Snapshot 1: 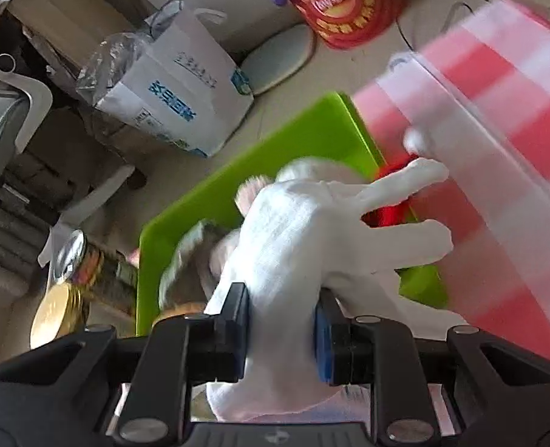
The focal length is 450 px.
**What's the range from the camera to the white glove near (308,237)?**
0.13 meters

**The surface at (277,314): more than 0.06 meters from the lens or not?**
yes

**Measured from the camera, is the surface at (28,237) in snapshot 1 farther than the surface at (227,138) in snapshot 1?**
yes

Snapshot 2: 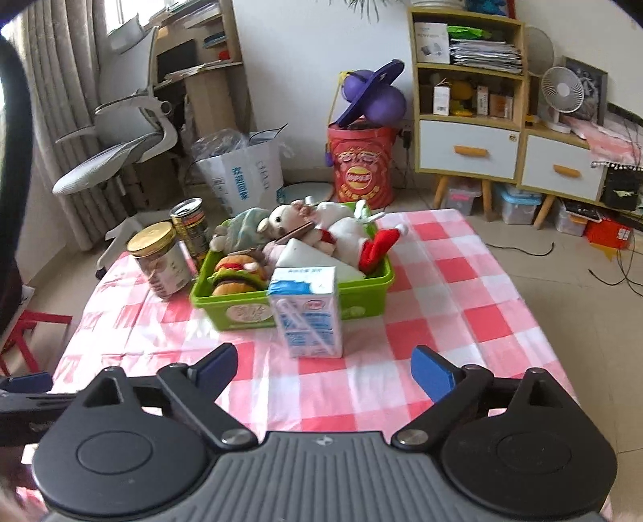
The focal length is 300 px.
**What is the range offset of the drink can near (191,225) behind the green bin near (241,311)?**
0.06 meters

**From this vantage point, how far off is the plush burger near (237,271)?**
0.36 meters

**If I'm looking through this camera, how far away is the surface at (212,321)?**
0.38 meters

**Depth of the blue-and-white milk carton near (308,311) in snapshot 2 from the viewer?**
0.29 meters

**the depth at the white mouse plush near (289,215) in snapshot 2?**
0.42 meters

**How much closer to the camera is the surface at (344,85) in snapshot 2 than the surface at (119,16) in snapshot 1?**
0.37 meters

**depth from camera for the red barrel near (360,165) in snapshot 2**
1.09 meters

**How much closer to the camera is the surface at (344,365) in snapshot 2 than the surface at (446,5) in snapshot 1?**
0.57 meters

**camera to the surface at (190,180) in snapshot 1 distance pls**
1.24 meters

